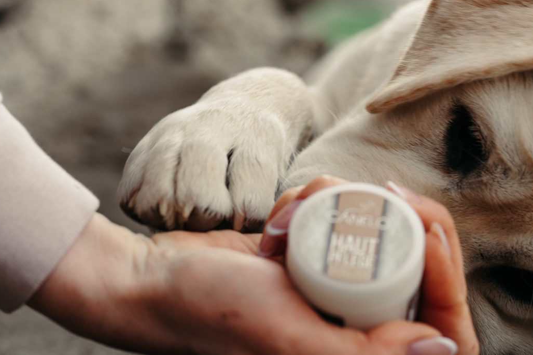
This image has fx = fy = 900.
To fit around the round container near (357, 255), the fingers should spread 6 cm.
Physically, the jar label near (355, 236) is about 4 cm in length.
